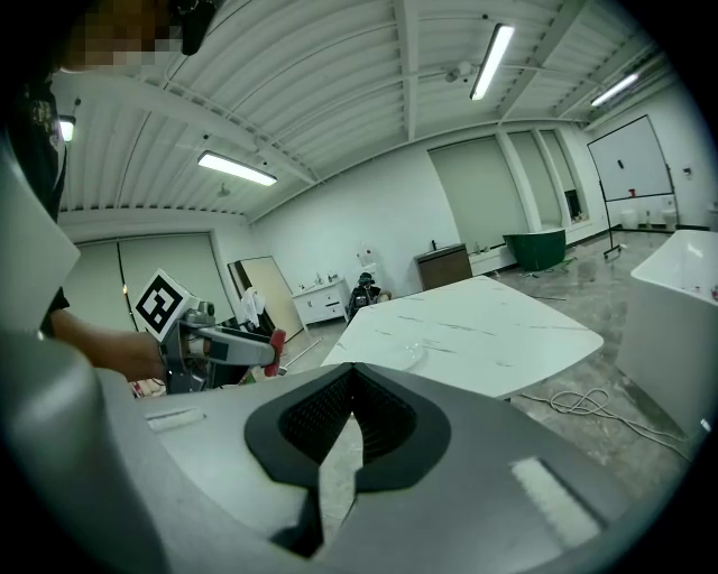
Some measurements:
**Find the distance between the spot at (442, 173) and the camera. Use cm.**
267.1cm

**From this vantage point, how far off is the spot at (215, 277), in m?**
2.891m

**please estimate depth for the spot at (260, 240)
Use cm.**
381.9cm

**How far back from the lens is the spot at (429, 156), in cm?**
259.8cm

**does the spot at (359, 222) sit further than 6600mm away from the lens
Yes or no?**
no

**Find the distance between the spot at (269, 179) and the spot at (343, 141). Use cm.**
137.6cm

